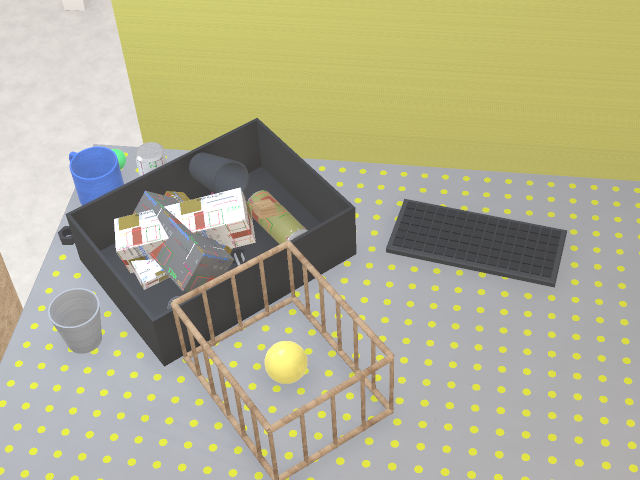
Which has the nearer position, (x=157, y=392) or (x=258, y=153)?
(x=157, y=392)

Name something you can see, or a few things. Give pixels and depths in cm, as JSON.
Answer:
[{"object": "cup", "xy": [227, 175], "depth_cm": 189.3}, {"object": "mug", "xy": [95, 167], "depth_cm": 200.8}]

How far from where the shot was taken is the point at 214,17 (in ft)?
7.108

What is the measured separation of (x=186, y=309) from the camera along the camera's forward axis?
1.670 metres

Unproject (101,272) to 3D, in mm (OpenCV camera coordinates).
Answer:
(-373, 56, 1787)

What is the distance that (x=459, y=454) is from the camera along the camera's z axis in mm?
1590

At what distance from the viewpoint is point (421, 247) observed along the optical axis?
1.856m

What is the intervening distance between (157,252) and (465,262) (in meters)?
0.533

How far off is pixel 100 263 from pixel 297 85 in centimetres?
71.0

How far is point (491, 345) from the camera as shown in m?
1.725

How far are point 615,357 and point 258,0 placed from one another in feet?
3.280

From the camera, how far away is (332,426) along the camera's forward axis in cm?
156.2

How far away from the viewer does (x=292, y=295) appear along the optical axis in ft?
5.881

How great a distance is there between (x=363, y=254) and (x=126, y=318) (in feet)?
1.415

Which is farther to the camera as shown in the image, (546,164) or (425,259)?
(546,164)

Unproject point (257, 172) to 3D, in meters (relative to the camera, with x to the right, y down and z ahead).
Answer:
(-0.121, -0.131, 2.024)

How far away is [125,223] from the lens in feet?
5.809

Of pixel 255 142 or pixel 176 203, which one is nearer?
pixel 176 203
